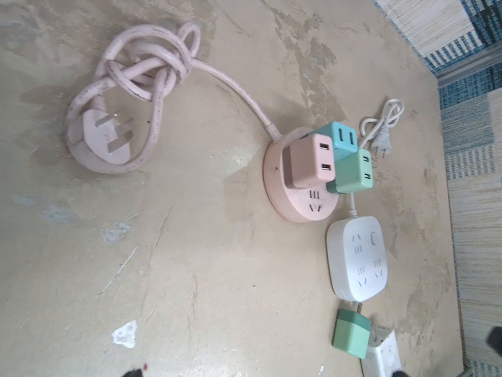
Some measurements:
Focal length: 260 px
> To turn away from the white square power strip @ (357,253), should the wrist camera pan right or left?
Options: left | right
left
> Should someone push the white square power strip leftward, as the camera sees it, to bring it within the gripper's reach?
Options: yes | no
yes
